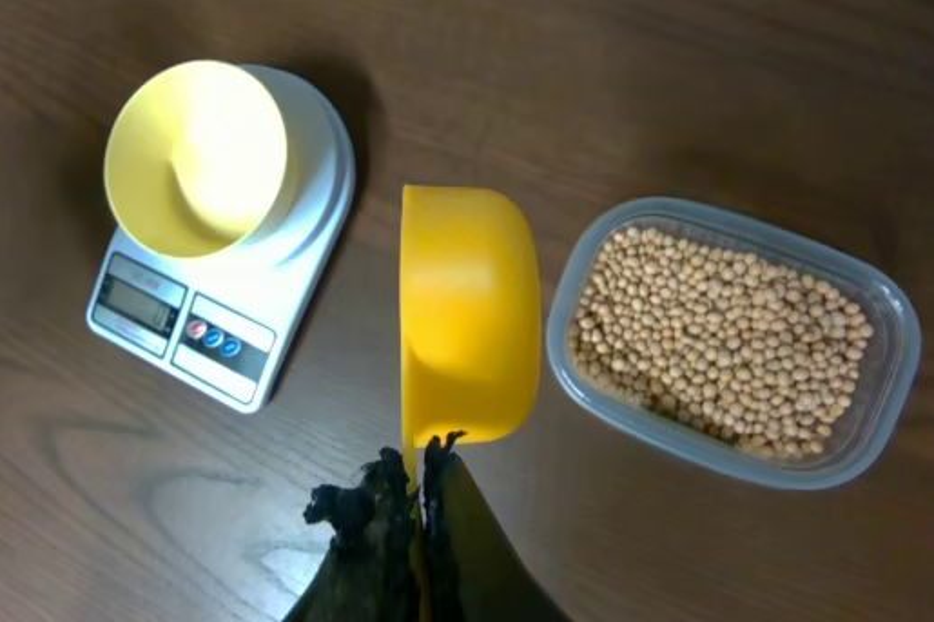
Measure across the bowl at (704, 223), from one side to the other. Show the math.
Real size ≈ 12.2 cm
Opposite edges: (688, 460), (775, 227)
Size in the image = √((775 - 688)² + (460 - 227)²) = 249 px
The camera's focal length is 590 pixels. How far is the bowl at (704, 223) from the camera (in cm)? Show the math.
Depth = focal length · real size / size in the image = 590 · 12.2 / 249 = 28.9 cm
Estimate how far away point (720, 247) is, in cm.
30.6
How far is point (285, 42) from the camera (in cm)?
42.9
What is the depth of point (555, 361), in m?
0.30
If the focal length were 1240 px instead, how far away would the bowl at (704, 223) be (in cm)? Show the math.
Depth = focal length · real size / size in the image = 1240 · 12.2 / 249 = 60.8 cm
